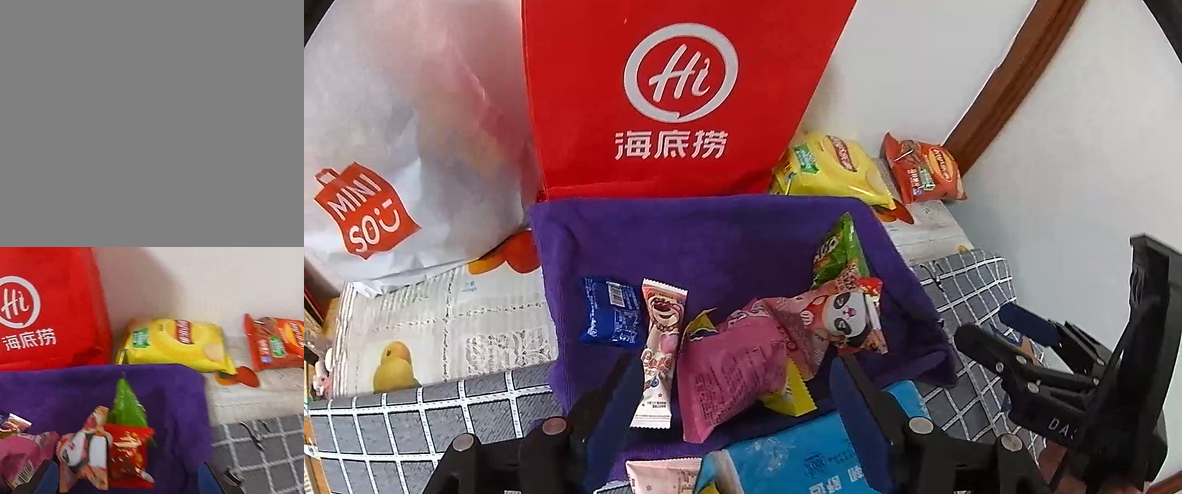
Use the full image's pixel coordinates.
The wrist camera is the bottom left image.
<question>From this vantage point, how far off is the panda packet seen at column 85, row 452?</question>
<answer>The distance from the camera to the panda packet seen at column 85, row 452 is 17.9 centimeters.</answer>
<question>Could you estimate how far the red packet seen at column 128, row 455 is from the camera?</question>
<answer>The red packet seen at column 128, row 455 lies at roughly 20.8 centimeters from the camera.</answer>
<question>What's the distance from my viewpoint to the yellow chips bag seen at column 178, row 342?</question>
<answer>In camera coordinates, the yellow chips bag seen at column 178, row 342 has a depth of 34.9 centimeters.</answer>
